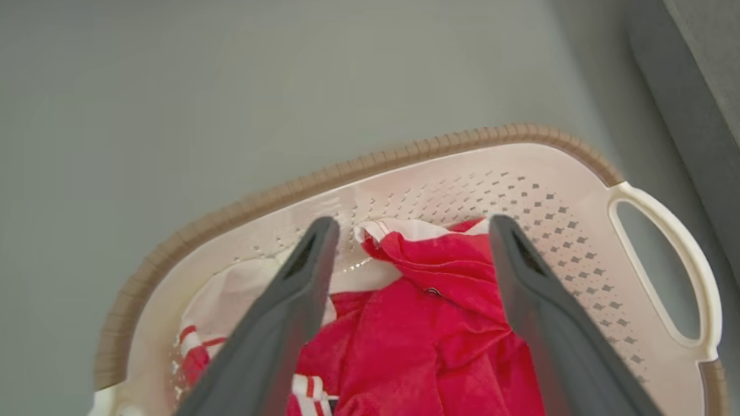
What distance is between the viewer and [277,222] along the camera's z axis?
204mm

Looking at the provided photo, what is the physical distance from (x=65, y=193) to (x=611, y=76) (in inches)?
22.28

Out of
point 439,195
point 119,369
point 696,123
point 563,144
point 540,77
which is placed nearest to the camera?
point 119,369

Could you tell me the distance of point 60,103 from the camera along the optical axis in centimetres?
32.7

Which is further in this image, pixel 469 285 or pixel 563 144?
pixel 469 285

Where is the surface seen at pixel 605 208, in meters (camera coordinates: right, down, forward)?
(0.146, 0.001, 0.220)

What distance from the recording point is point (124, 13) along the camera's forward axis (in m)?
0.354

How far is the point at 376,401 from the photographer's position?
0.791ft

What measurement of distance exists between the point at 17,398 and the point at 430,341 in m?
0.286

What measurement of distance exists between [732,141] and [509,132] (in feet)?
0.845

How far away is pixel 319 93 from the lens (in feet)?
1.195

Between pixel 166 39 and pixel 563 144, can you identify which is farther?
pixel 166 39

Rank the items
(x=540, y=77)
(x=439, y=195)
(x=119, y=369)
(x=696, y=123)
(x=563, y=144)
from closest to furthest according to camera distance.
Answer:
(x=119, y=369) < (x=563, y=144) < (x=439, y=195) < (x=696, y=123) < (x=540, y=77)

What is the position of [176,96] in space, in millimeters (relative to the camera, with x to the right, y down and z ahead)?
(-176, -102, 344)

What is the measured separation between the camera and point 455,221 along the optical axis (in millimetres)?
289

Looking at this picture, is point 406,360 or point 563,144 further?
point 406,360

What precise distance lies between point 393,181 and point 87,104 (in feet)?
0.954

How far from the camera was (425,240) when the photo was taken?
0.277 m

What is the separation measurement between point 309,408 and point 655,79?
1.467ft

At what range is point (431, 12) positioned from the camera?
0.409 m

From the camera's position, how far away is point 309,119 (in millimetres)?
355

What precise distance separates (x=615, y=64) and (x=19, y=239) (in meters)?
0.616

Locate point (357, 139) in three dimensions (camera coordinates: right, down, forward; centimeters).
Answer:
(-1.3, -6.6, 35.5)
